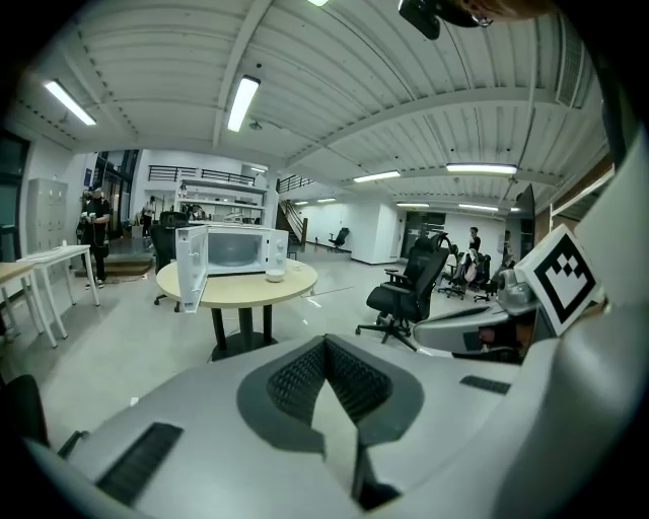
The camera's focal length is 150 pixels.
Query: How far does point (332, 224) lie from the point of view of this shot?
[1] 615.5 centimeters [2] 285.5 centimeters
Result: [1] 615.5 centimeters
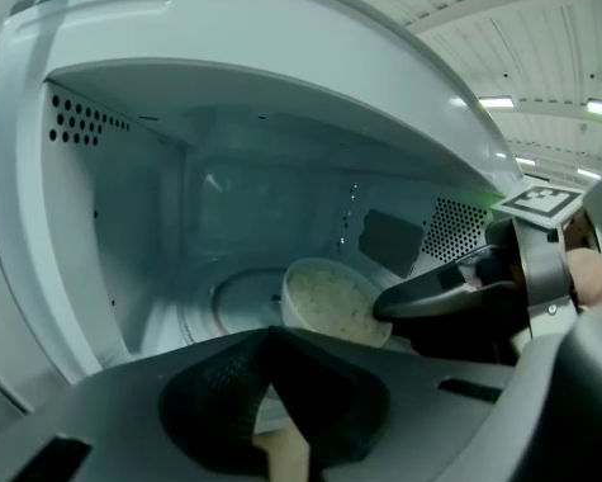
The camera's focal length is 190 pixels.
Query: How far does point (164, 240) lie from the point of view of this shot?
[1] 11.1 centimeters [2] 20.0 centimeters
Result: [2] 20.0 centimeters
